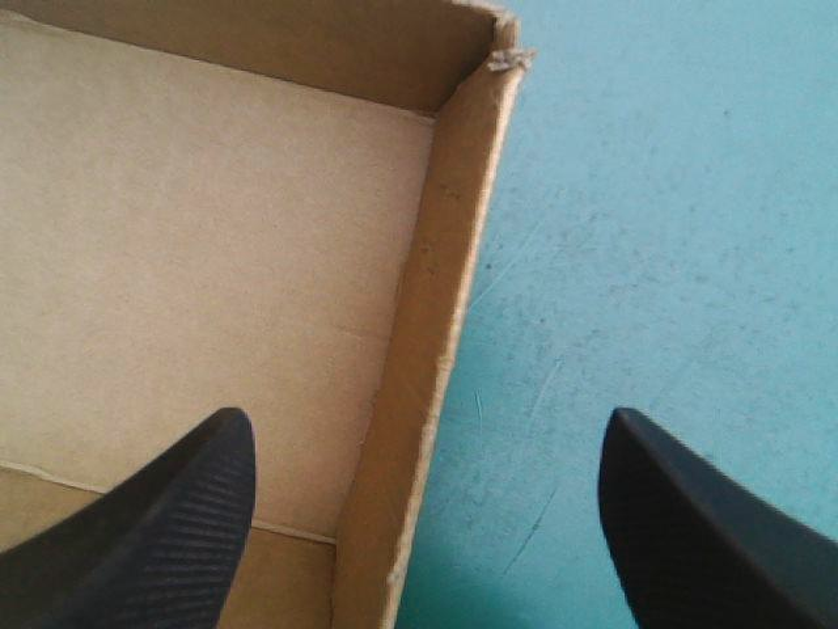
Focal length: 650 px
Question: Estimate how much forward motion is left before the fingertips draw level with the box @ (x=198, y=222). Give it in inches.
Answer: Roughly 5.9 inches ahead of the tips.

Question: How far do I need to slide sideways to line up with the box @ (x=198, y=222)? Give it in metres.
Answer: Best guess: 0.091 metres to the left.

